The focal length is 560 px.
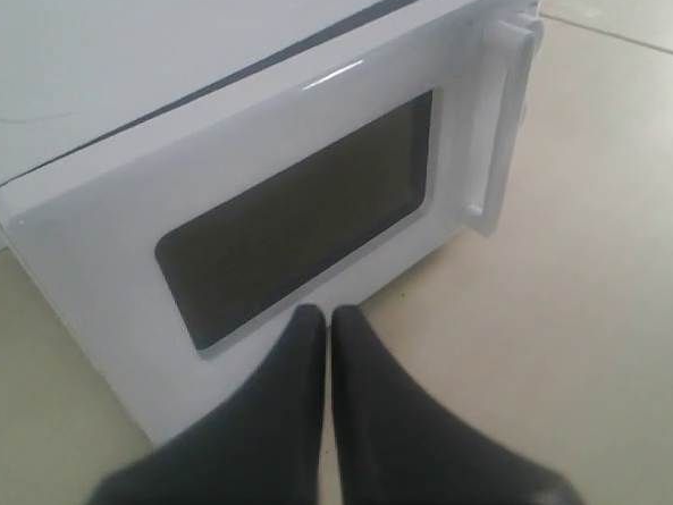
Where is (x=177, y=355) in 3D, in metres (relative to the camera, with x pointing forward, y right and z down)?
(0.369, -0.104, 0.067)

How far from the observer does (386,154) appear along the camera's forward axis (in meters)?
0.404

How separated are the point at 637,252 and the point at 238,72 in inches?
16.39

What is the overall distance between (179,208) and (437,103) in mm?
205

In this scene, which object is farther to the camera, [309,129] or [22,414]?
[22,414]

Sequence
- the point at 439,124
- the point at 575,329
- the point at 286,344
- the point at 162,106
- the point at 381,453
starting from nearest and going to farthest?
the point at 381,453 → the point at 286,344 → the point at 162,106 → the point at 439,124 → the point at 575,329

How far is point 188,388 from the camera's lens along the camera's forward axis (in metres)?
0.399

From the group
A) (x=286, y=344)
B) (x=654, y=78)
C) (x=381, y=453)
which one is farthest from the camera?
(x=654, y=78)

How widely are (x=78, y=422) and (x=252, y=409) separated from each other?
451 mm

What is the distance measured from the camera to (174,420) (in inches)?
16.07

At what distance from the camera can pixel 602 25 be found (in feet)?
2.730

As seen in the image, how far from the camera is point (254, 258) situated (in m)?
0.373

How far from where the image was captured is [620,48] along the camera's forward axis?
784 millimetres

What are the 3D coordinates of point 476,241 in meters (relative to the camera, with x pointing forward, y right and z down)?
(0.559, 0.139, -0.012)

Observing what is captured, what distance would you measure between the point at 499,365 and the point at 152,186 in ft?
1.044

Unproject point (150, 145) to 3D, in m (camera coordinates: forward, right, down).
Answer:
(0.269, -0.090, -0.052)

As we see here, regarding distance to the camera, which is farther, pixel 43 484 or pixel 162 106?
pixel 43 484

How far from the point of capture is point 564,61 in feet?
2.533

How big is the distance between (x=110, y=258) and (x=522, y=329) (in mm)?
345

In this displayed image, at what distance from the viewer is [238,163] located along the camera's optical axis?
30.5cm

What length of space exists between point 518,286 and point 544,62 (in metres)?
0.411

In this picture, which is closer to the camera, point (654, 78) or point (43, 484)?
point (43, 484)

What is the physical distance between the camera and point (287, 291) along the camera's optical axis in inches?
16.90
